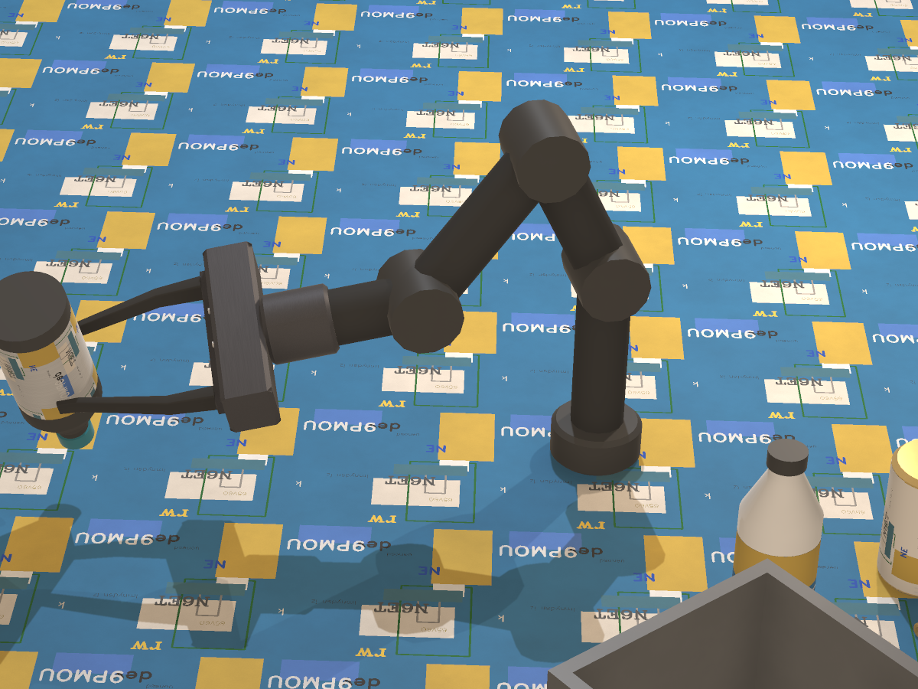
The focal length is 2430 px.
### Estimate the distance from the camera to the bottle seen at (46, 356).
About 1.87 m.

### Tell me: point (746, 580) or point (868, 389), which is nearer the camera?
Point (746, 580).

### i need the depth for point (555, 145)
About 1.89 m.

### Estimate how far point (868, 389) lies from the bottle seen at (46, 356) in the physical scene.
About 0.76 m.

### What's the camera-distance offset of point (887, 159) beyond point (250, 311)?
About 0.64 m.

